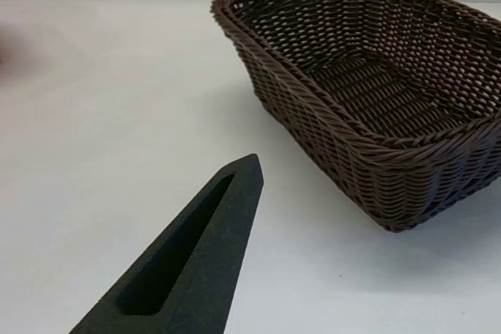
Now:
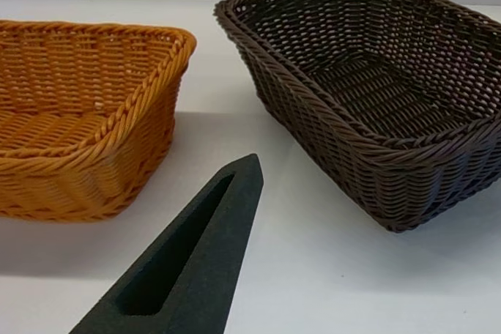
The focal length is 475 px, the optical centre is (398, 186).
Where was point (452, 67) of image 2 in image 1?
[451, 65]
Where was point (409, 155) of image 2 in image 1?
[408, 155]
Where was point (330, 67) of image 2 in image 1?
[328, 65]
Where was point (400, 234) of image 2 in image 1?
[398, 233]
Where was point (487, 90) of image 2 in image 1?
[486, 88]
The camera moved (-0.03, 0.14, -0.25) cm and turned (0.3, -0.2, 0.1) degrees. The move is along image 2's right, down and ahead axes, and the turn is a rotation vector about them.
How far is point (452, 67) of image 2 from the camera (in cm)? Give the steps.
Same point in image 1: (451, 65)
Lens distortion: small
Without the rotation = (451, 65) rotated by (-0.3, 0.2, -0.1) degrees = (452, 68)
Parallax in y = 68 - 67 = 1 px, too small to triangulate
Estimated depth ~ 47.9 cm
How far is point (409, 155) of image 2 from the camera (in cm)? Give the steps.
Same point in image 1: (408, 155)
Lens distortion: small
Without the rotation = (408, 155) rotated by (-0.3, 0.2, -0.1) degrees = (410, 157)
Parallax in y = 157 - 155 = 2 px, too small to triangulate
Estimated depth ~ 29.2 cm
